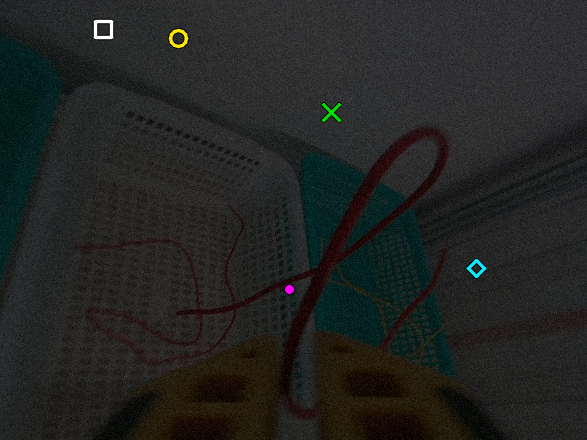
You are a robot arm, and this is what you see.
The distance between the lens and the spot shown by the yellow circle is 439 millimetres.
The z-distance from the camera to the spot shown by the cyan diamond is 740 millimetres.
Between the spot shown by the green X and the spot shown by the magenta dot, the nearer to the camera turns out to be the spot shown by the magenta dot.
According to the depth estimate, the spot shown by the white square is 422 millimetres from the camera.
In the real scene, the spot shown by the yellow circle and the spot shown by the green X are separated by 251 millimetres, point to point.
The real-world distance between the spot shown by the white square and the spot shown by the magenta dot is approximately 378 millimetres.
